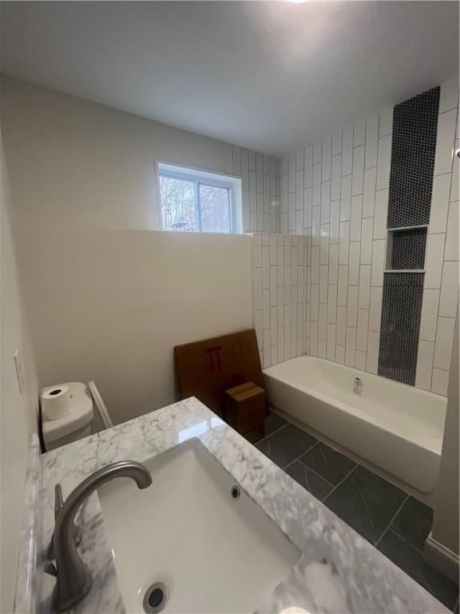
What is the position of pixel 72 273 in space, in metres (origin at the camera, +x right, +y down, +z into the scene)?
(-0.96, -0.21, 1.52)

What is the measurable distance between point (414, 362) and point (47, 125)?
3298 millimetres

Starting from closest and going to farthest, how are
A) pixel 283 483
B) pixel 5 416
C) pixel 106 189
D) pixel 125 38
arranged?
1. pixel 5 416
2. pixel 283 483
3. pixel 125 38
4. pixel 106 189

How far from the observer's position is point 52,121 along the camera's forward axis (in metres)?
1.72

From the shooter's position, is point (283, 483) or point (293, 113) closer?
point (283, 483)

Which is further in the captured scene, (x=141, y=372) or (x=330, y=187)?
(x=330, y=187)

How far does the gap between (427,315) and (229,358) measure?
163 cm

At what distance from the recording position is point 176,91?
174 centimetres

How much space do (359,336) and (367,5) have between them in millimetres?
2201

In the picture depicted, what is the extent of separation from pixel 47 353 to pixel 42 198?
3.54 ft

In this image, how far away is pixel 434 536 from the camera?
116 centimetres

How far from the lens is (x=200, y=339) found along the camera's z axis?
2.10 metres

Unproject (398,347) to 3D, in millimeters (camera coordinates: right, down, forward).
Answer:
(1465, 350, 2152)

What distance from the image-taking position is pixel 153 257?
1.79 meters

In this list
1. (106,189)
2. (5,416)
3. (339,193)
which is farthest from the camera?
(339,193)

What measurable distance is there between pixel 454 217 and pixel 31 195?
294cm

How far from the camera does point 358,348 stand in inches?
95.6

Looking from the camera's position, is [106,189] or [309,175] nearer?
[106,189]

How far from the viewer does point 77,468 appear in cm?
86

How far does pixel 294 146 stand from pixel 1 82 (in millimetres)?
2369

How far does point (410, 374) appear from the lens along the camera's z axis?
6.93 ft

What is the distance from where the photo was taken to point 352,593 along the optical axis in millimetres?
514

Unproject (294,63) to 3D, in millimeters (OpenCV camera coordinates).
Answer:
(395, -1496, 1526)
